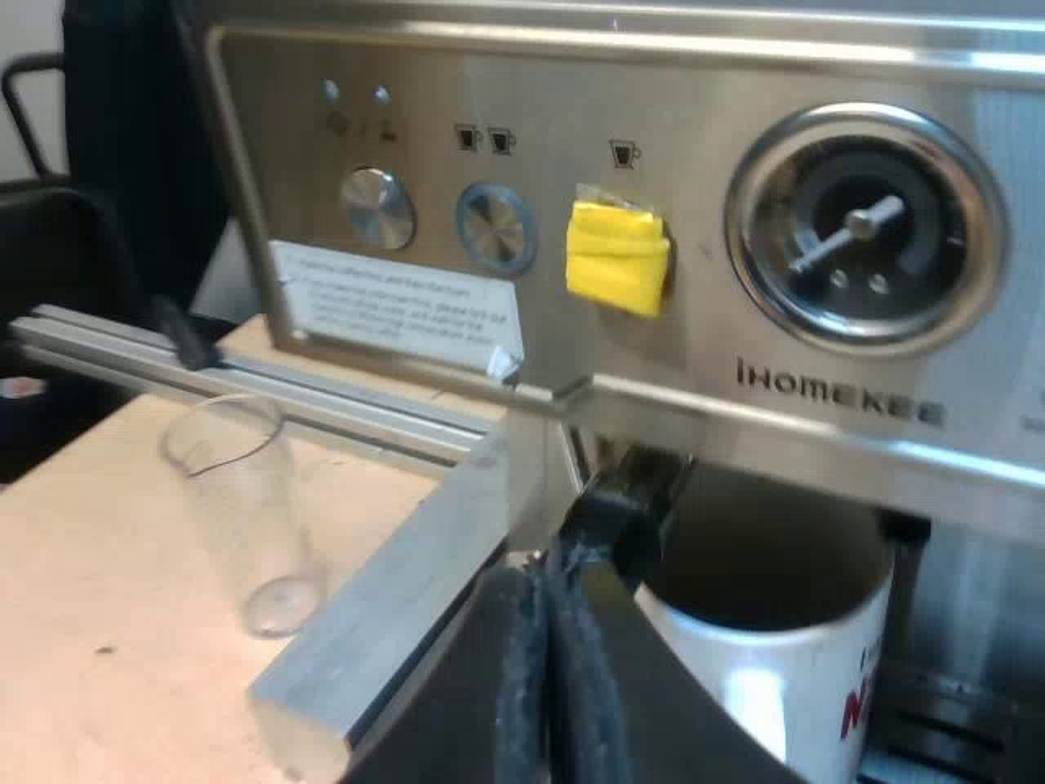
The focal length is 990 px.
Hey, quick question: would the gauge be too wide for the gripper if the fingers open to 3.6 inches? Nope
Would you say the gauge is farther from the viewer than the white mug, or closer to the viewer? Closer
Determine whether the white handle must move left or right to become horizontally centred in the image. Left
To end up at the gauge, does the white handle have to move farther from the camera or closer to it? Closer
Tell me which way the white mug should move sideways to be centred in the frame. Left
The white mug doesn't move. Which direction in the frame, up or down, does the gauge have to travel to reach it? Down
